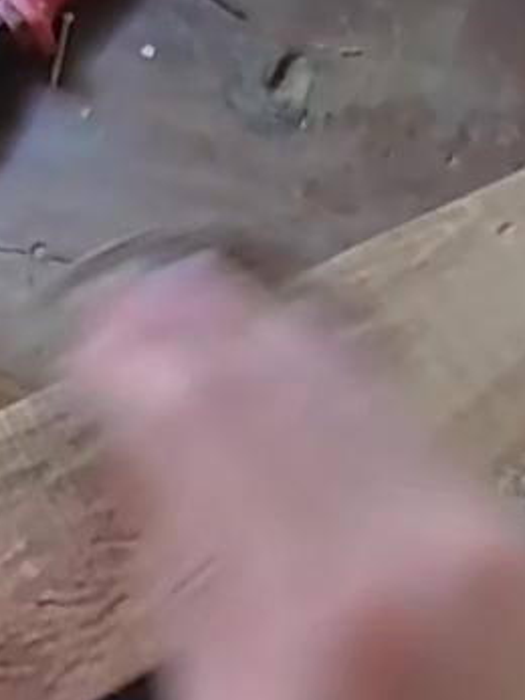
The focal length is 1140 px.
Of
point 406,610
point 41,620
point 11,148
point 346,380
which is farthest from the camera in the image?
point 11,148

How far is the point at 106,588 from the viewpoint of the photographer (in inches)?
9.18

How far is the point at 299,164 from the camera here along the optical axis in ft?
1.352

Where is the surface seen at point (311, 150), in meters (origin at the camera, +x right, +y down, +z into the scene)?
(0.018, -0.073, 0.415)

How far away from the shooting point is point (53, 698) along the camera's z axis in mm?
223

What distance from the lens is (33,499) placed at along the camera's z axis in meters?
0.239

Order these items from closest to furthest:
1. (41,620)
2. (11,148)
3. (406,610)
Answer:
(406,610)
(41,620)
(11,148)

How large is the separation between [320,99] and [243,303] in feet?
0.612

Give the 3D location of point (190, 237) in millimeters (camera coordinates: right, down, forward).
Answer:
(-17, -27, 268)

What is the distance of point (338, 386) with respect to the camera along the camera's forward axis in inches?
9.95

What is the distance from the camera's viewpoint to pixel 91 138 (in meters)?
0.419

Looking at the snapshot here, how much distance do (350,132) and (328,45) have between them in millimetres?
39

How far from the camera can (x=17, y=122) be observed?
1.374 ft

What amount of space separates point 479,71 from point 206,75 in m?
0.102

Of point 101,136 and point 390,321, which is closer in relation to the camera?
point 390,321

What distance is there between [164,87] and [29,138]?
0.054 meters

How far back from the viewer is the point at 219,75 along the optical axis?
0.428 m

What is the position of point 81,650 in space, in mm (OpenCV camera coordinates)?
(-36, 59, 227)

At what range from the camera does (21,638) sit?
0.226 metres

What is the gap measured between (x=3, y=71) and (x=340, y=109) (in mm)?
127

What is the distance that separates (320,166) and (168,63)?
0.073m

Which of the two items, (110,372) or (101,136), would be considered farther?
(101,136)
